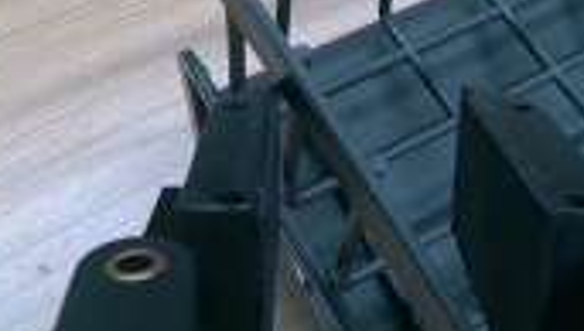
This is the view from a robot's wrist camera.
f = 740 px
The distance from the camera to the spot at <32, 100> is 21.1 centimetres.
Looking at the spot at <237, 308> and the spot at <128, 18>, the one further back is the spot at <128, 18>.
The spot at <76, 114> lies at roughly 21.0 centimetres from the camera.
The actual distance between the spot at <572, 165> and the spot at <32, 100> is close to 16.7 centimetres.
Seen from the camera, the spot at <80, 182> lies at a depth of 20.2 centimetres.
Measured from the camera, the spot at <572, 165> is 8.4 centimetres away.
